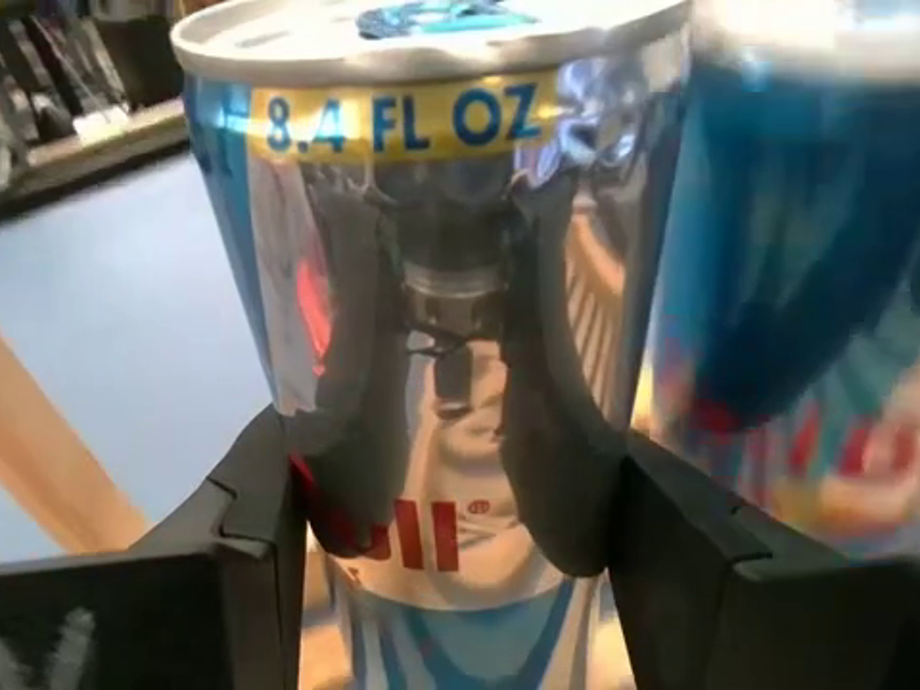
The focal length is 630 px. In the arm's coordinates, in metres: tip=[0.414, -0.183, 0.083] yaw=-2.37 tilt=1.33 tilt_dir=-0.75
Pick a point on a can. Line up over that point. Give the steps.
Can: at (436, 137)
Spot straight below the gripper: below the image
Gap right in the image ≈ 0.005 m
Gap up in the image ≈ -0.019 m (measured in the arm's xy plane; from this camera angle, the point appears above the landing spot)
Image right, in the arm's axes = (cos(yaw), sin(yaw)) = (cos(-2.37), sin(-2.37)) = (-0.717, -0.697)
Image up, in the arm's axes = (-sin(yaw), cos(yaw)) = (0.697, -0.717)
Move = gap right × image right + gap up × image up = 0.005 × (-0.717, -0.697) + (-0.019) × (0.697, -0.717) = (-0.017, 0.010) m
Target = tip + move = (0.414, -0.183) + (-0.017, 0.010) = (0.397, -0.173) m
Length of the move = √((-0.017)² + 0.010²) = 0.01972 m
Lined up before the move (within 0.02 m)? 0.01972 < 0.02, so yes
